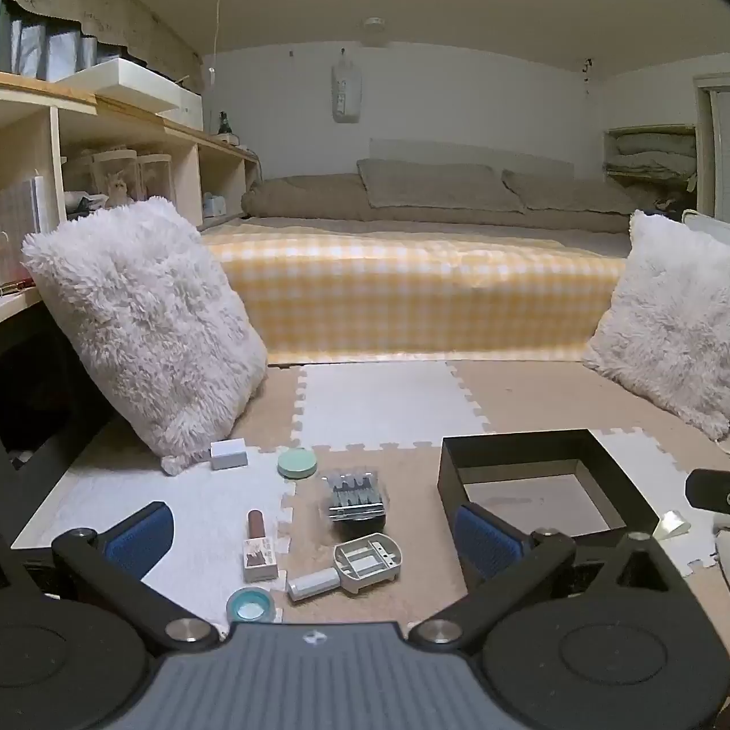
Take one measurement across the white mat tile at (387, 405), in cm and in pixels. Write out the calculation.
True span ≈ 28.9 cm
Endpoints: (301, 407), (475, 403)
Span in pixels = √((475 - 301)² + (407 - 403)²) = 174 px
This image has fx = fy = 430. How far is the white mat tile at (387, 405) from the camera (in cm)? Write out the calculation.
Depth = focal length × true span / span in pixels = 430 × 28.9 / 174 = 71.4 cm
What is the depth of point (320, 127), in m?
1.803
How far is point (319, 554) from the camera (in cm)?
41.1
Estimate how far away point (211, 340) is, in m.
0.582
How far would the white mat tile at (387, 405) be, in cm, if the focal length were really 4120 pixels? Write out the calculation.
Depth = focal length × true span / span in pixels = 4120 × 28.9 / 174 = 684.3 cm
